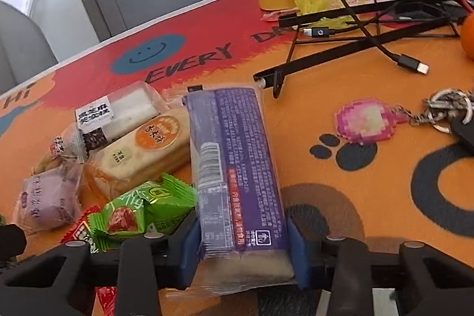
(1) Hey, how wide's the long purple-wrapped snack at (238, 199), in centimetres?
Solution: 3.2 centimetres
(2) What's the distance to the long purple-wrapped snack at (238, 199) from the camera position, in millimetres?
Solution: 137 millimetres
